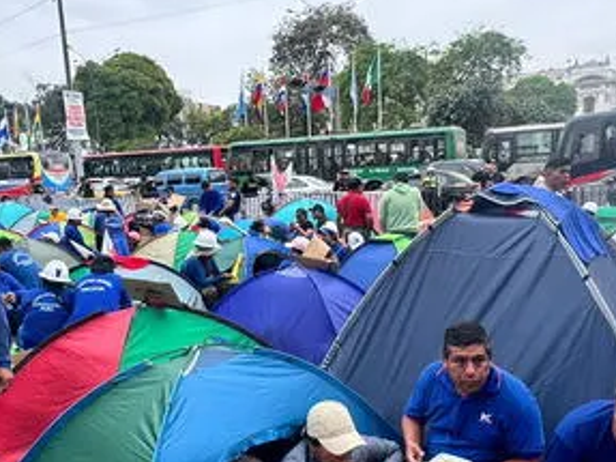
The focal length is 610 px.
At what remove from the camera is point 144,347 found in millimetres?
4011

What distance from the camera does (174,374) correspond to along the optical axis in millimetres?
2880

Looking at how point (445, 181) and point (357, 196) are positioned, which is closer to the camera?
point (357, 196)

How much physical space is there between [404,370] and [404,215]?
4.84m

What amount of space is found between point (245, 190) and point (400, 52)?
71.8 feet

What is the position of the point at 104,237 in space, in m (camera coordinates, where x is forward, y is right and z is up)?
(9.07, -3.03, -0.12)

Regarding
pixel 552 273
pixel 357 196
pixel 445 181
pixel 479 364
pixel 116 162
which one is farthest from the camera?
pixel 116 162

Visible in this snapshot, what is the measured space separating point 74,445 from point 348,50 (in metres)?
36.1

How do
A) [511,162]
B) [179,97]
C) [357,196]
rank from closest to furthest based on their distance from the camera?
1. [357,196]
2. [511,162]
3. [179,97]

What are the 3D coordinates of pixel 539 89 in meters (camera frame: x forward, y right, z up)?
(53.33, 19.75, 11.91)

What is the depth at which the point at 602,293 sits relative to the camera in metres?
3.70

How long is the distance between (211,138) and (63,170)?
28261 millimetres

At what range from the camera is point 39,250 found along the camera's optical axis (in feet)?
26.6

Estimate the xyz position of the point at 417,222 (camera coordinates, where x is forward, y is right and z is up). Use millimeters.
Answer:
(8820, 1572, 103)

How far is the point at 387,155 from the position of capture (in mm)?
25465

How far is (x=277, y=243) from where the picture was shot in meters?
8.15

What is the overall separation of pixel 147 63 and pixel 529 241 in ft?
141

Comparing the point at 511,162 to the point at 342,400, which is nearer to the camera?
the point at 342,400

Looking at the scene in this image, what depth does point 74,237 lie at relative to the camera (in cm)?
874

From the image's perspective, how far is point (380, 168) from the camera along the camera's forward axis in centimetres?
2567

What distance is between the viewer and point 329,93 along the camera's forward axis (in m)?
25.7

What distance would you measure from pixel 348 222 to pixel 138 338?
6025mm

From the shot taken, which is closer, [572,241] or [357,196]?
[572,241]
